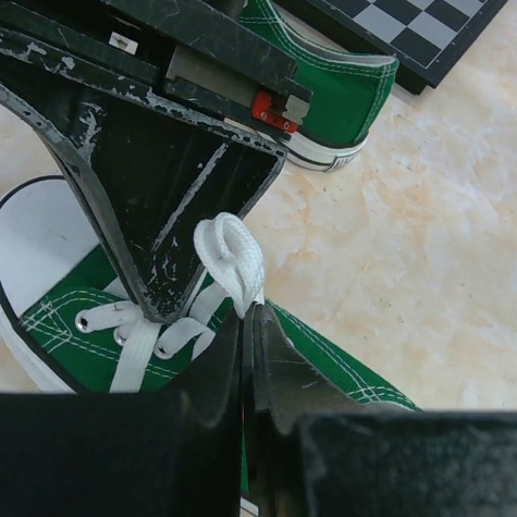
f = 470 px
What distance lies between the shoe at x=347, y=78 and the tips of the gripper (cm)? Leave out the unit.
17.7

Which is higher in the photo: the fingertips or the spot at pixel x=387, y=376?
the fingertips

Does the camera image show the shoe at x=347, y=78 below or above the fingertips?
above

